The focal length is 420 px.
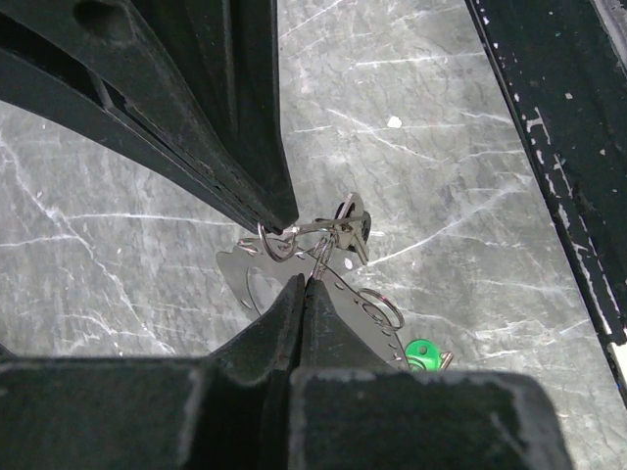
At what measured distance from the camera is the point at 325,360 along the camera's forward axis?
7.9cm

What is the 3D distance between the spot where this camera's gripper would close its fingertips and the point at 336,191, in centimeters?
17.5

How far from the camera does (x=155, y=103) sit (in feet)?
0.300

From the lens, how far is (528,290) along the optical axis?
253 mm

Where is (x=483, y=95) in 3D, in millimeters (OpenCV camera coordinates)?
(115, -94, 280)

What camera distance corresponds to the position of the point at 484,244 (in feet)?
0.878

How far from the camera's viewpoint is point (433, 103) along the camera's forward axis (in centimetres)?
29.4

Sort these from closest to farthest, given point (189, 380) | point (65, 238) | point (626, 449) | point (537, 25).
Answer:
point (189, 380)
point (626, 449)
point (537, 25)
point (65, 238)

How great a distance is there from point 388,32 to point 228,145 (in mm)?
255

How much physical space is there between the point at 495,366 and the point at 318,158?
19.0 cm

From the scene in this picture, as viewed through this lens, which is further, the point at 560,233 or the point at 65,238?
the point at 65,238

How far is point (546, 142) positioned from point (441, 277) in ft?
0.352

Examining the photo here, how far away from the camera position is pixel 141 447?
0.100ft

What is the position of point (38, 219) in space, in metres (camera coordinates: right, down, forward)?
(-0.291, -0.016, 0.454)

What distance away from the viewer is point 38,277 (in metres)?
0.441

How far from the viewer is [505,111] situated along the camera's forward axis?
0.273m

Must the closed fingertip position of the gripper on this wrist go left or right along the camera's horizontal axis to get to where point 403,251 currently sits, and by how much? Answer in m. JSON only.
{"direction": "right", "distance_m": 0.063}

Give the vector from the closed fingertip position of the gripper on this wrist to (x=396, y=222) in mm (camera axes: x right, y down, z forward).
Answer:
(59, -27, 144)

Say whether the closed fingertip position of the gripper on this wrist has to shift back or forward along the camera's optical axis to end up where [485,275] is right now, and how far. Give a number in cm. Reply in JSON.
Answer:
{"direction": "forward", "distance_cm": 11.5}

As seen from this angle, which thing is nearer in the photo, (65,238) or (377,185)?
(377,185)

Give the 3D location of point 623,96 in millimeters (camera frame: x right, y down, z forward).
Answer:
(185, -83, 245)

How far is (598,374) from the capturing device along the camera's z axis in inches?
9.17

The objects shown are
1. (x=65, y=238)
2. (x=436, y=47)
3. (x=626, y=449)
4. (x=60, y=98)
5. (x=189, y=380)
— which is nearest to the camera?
(x=189, y=380)

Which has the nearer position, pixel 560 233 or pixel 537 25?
pixel 560 233

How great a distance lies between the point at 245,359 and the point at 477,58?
0.923 ft

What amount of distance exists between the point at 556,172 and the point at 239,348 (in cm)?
24.4

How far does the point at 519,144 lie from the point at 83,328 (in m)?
0.403
